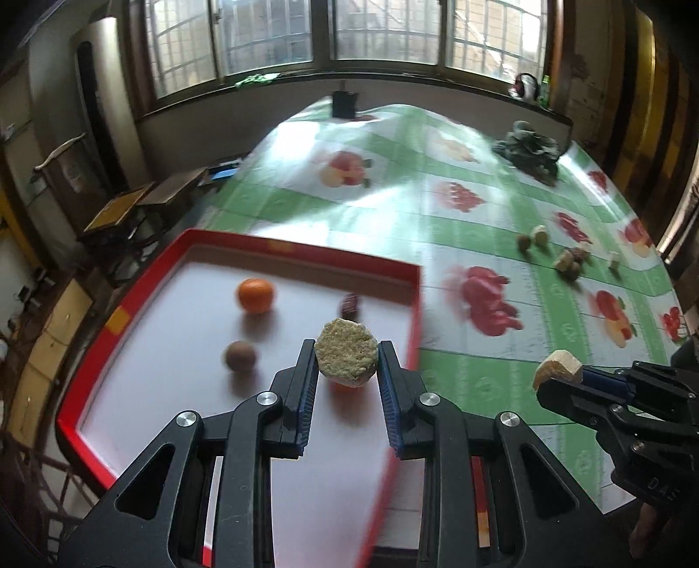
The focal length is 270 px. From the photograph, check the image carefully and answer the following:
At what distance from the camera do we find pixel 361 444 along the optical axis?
0.506 ft

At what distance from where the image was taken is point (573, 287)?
248 millimetres

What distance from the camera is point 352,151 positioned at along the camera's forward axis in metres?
0.408

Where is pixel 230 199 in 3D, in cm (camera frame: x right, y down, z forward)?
(-16.2, -12.1, 33.9)

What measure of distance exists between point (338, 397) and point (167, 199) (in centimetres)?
126.4

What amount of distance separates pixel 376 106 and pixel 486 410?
1.390 metres

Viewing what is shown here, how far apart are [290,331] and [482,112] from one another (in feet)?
4.718

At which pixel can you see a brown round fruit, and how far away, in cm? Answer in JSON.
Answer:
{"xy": [239, 356], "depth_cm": 17.2}

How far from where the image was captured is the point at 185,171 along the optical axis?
47.81 inches

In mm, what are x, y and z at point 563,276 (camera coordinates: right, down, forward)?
(277, -12, 261)

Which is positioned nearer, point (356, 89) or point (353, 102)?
point (353, 102)

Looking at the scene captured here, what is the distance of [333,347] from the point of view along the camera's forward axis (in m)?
0.107

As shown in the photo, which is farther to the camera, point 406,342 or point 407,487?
point 406,342

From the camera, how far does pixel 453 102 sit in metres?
1.040

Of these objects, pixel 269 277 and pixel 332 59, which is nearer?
pixel 269 277

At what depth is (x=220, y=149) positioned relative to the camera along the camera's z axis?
138.0 centimetres

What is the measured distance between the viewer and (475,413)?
0.170 meters

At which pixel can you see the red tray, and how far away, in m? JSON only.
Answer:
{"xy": [306, 254], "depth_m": 0.258}

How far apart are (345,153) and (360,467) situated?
1.390 feet
